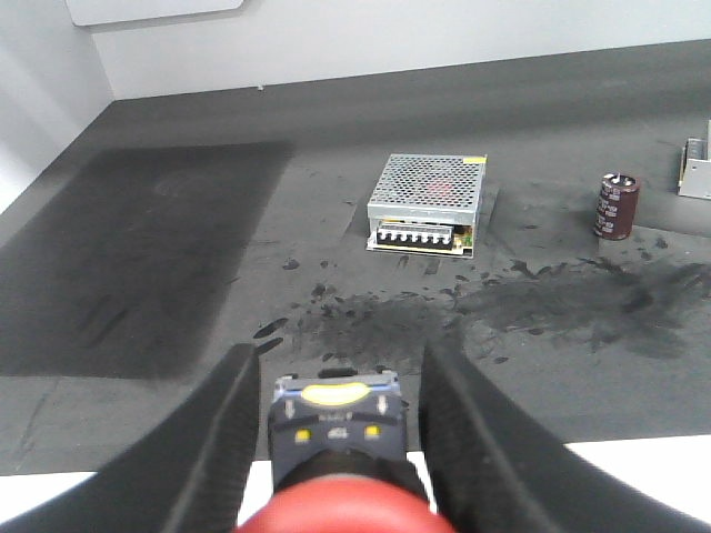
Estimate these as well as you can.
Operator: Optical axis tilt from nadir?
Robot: 53°.
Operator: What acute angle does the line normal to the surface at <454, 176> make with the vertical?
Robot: 1°.
